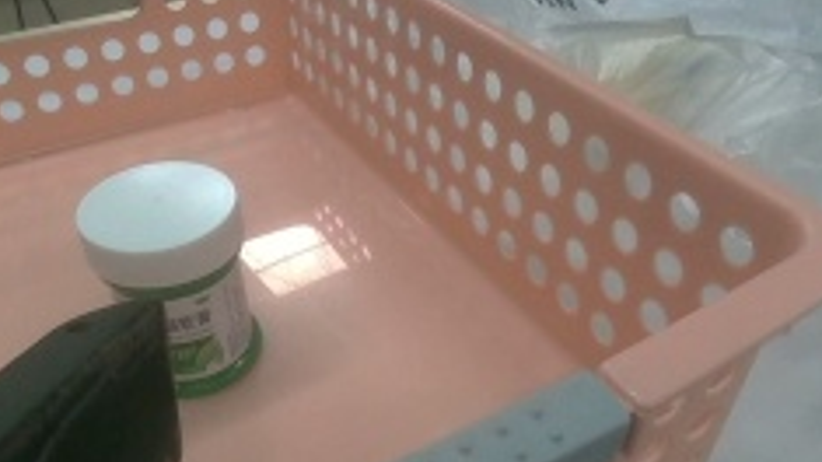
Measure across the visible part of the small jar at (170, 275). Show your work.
Real span ≈ 6.5 cm
Edge pixels: (148, 164), (194, 394)
Apparent span = √((194 − 148)² + (394 − 164)²) = 235 px
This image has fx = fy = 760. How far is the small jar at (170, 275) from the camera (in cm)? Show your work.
Distance from the camera = focal length × real span ÷ apparent span = 760 × 6.5 ÷ 235 = 21.0 cm
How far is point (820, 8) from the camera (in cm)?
43.9
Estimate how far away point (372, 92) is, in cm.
28.8
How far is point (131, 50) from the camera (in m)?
0.32
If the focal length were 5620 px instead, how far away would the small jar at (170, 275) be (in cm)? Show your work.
Distance from the camera = focal length × real span ÷ apparent span = 5620 × 6.5 ÷ 235 = 155.4 cm
